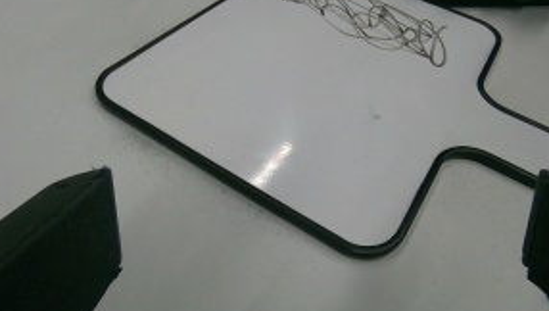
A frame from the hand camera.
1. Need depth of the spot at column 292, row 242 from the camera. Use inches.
6
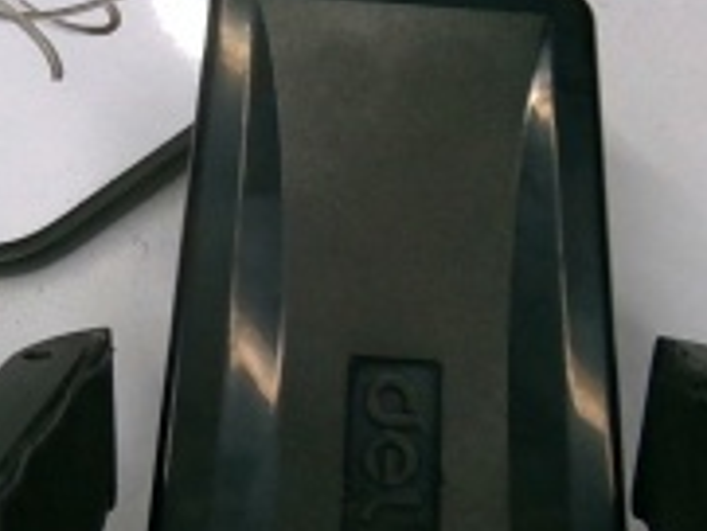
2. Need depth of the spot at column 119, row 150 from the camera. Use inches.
5
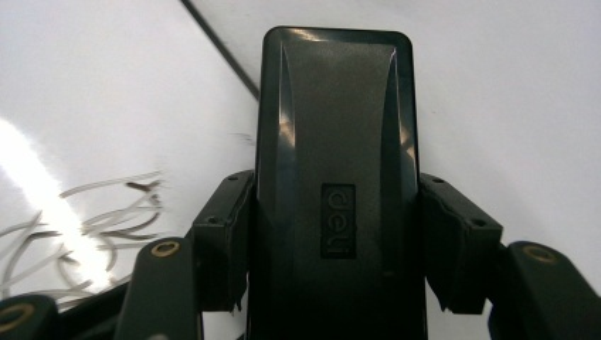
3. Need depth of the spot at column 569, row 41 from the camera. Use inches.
7
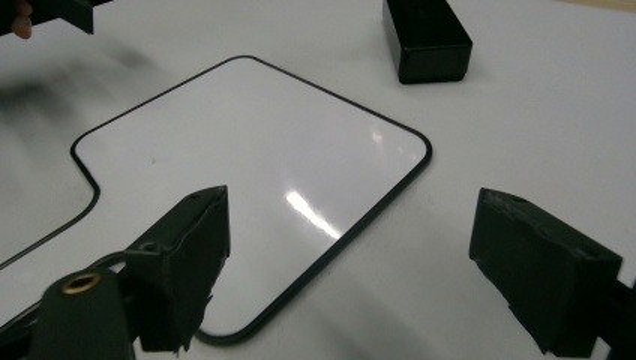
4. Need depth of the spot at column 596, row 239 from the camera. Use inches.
6
